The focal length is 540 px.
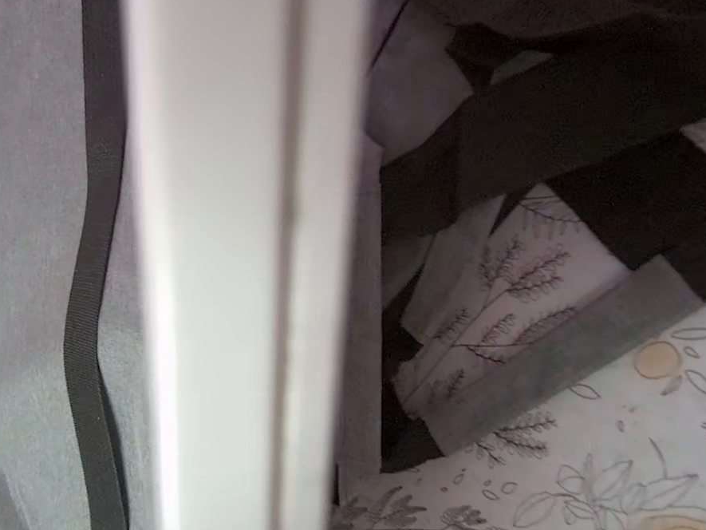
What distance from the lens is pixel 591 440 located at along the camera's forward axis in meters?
0.213

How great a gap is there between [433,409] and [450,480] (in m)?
0.030

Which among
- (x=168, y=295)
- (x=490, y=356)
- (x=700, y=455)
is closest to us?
(x=168, y=295)

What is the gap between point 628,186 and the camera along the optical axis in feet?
0.688

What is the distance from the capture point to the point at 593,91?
0.682 ft

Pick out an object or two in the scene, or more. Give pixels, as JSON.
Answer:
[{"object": "white laptop", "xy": [226, 271]}]

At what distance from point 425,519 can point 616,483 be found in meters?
0.081

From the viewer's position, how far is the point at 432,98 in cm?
23.4

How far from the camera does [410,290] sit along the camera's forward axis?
0.815 feet

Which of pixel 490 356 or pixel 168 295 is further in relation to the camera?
pixel 490 356

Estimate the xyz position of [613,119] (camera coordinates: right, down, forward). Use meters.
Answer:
(0.083, -0.043, 0.207)

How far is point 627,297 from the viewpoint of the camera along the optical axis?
20.4 cm

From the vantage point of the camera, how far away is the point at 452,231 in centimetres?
24.0

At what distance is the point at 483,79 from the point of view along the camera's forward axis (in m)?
0.224

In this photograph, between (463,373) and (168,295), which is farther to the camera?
(463,373)

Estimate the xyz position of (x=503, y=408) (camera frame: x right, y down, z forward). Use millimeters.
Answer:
(57, 53, 224)

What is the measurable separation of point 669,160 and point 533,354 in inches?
2.86
